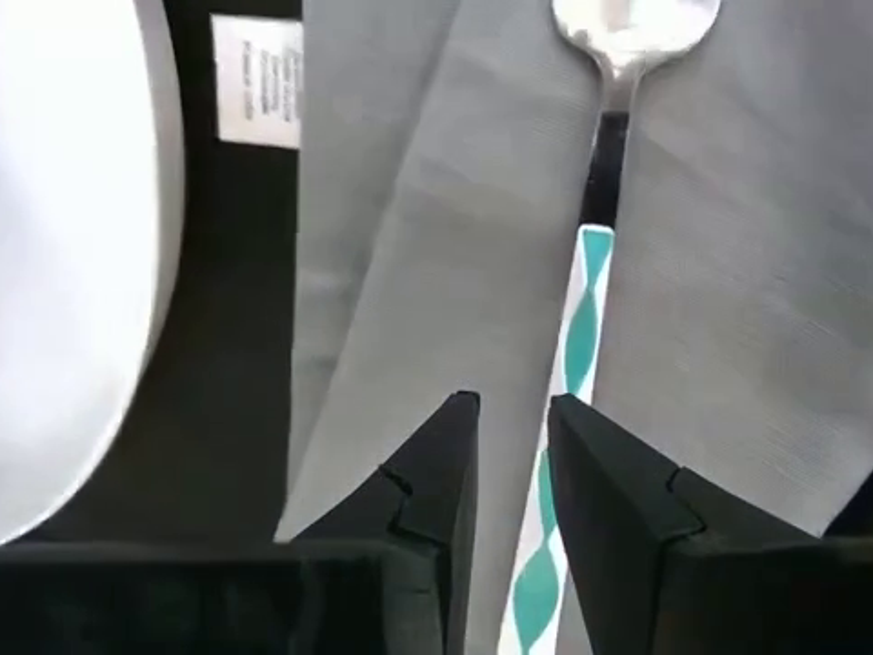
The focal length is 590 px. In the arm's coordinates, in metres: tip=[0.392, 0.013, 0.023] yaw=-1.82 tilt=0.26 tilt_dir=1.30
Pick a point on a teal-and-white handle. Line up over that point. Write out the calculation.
Teal-and-white handle: at (570, 373)
Going straight down, the gripper lands at: (545, 378)
Gap right in the image: about 0.006 m
Gap up in the image: about 0.001 m
Image right, in the arm's axes = (cos(yaw), sin(yaw)) = (cos(-1.82), sin(-1.82)) = (-0.247, -0.969)
Image up, in the arm's axes = (-sin(yaw), cos(yaw)) = (0.969, -0.247)
Move = gap right * image right + gap up * image up = 0.006 * (-0.247, -0.969) + 0.001 * (0.969, -0.247) = (-0.001, -0.006) m
Target = tip + move = (0.392, 0.013) + (-0.001, -0.006) = (0.391, 0.007) m
Length of the move = sqrt((-0.001)^2 + (-0.006)^2) = 0.006 m
Lined up before moving (within 0.02 m)? 0.006 < 0.02, so yes
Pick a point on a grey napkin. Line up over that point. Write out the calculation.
Grey napkin: at (841, 166)
Going straight down, the gripper lands at: (545, 378)
Gap right in the image: about 0.050 m
Gap up in the image: about 0.046 m
Image right, in the arm's axes = (cos(yaw), sin(yaw)) = (cos(-1.82), sin(-1.82)) = (-0.247, -0.969)
Image up, in the arm's axes = (-sin(yaw), cos(yaw)) = (0.969, -0.247)
Move = gap right * image right + gap up * image up = 0.050 * (-0.247, -0.969) + 0.046 * (0.969, -0.247) = (0.032, -0.060) m
Target = tip + move = (0.392, 0.013) + (0.032, -0.060) = (0.424, -0.047) m
Length of the move = sqrt(0.032^2 + (-0.060)^2) = 0.068 m
Lined up before moving (within 0.02 m)? 0.068 >= 0.02, so no
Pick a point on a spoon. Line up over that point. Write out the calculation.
Spoon: at (630, 33)
Going straight down, the gripper lands at: (545, 378)
Gap right in the image: about 0.012 m
Gap up in the image: about 0.068 m
Image right, in the arm's axes = (cos(yaw), sin(yaw)) = (cos(-1.82), sin(-1.82)) = (-0.247, -0.969)
Image up, in the arm's axes = (-sin(yaw), cos(yaw)) = (0.969, -0.247)
Move = gap right * image right + gap up * image up = 0.012 * (-0.247, -0.969) + 0.068 * (0.969, -0.247) = (0.063, -0.028) m
Target = tip + move = (0.392, 0.013) + (0.063, -0.028) = (0.455, -0.015) m
Length of the move = sqrt(0.063^2 + (-0.028)^2) = 0.069 m
Lined up before moving (within 0.02 m)? 0.069 >= 0.02, so no
